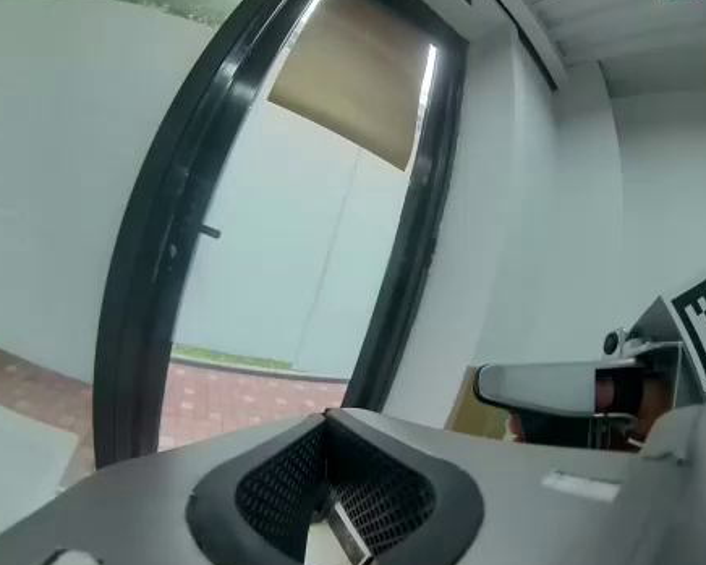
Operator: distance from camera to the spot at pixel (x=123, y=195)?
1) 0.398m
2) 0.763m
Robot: 1)
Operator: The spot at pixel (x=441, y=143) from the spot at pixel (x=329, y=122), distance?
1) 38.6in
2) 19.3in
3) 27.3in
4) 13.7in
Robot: 2)
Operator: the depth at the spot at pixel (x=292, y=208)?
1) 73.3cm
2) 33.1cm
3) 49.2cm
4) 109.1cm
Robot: 1)
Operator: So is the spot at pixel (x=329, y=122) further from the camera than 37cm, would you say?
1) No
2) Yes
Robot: 2)
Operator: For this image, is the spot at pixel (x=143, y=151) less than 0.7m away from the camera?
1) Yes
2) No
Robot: 1)
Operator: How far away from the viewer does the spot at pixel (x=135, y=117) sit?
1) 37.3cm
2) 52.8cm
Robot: 1)
